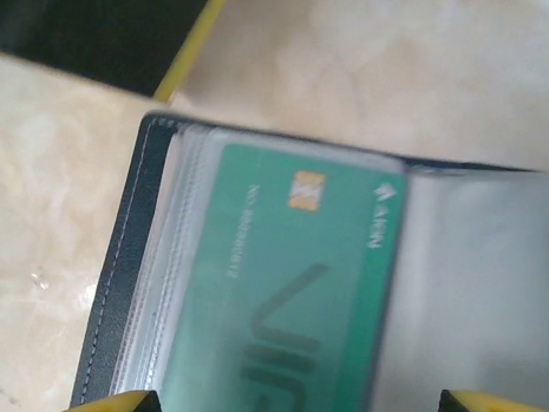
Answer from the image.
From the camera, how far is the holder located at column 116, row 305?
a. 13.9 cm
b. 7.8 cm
a. 13.9 cm
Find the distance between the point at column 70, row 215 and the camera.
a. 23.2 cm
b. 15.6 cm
b. 15.6 cm
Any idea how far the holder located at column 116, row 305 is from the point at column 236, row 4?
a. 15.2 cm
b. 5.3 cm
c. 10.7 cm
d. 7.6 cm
c. 10.7 cm
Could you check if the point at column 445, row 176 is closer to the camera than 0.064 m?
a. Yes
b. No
b. No
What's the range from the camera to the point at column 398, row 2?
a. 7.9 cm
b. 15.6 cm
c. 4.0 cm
b. 15.6 cm
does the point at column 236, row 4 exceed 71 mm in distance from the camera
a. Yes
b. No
a. Yes
